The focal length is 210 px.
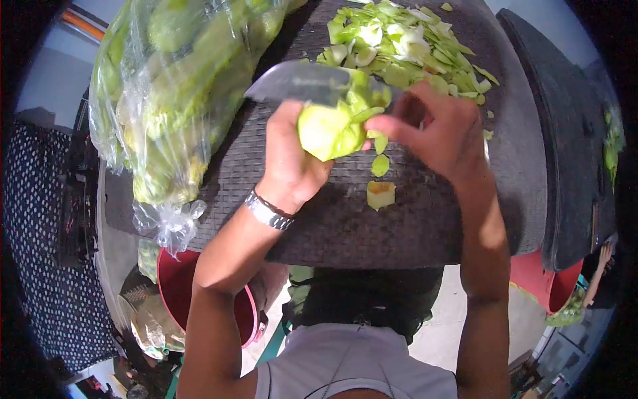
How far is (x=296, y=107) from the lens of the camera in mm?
186

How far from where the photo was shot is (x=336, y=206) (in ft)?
0.979

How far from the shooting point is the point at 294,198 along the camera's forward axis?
230 mm

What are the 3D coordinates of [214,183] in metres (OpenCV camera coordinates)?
(-0.181, -0.026, 0.328)

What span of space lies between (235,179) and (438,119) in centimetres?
30.2

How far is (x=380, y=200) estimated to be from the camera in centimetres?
28.5

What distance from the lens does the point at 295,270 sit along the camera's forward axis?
19.41 inches

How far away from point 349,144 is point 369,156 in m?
0.106

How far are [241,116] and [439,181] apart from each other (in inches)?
13.49

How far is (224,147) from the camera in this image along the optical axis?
32.5 cm

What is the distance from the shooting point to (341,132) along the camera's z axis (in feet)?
0.605

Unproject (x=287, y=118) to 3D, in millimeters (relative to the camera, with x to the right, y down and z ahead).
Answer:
(-28, -75, 183)

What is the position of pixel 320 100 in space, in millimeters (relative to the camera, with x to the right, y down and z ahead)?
(2, -87, 169)

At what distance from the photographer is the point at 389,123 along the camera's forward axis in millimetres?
175

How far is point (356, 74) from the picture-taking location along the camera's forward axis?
0.173m

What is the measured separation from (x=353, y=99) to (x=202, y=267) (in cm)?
29.6
